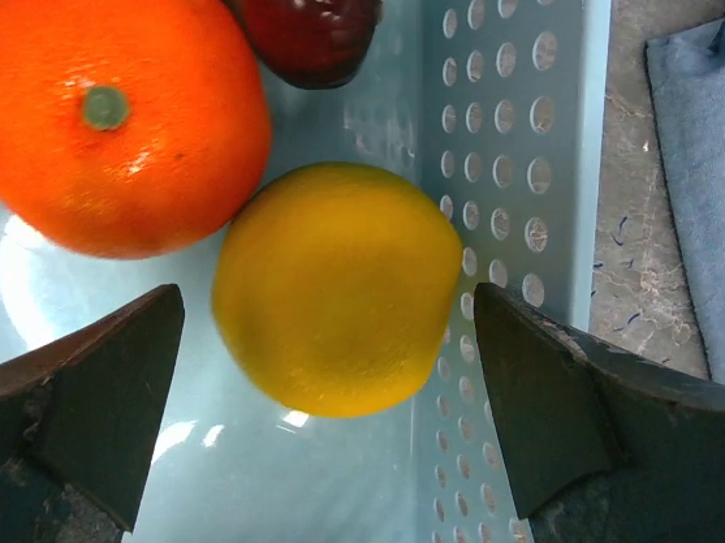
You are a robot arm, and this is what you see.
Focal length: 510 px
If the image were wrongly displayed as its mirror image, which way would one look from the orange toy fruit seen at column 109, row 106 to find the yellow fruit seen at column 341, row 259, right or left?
left
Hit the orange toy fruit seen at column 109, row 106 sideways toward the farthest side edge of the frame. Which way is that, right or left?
right
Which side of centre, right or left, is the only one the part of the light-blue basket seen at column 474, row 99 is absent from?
left
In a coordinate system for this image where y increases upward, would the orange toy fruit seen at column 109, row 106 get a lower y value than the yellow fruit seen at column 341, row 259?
no
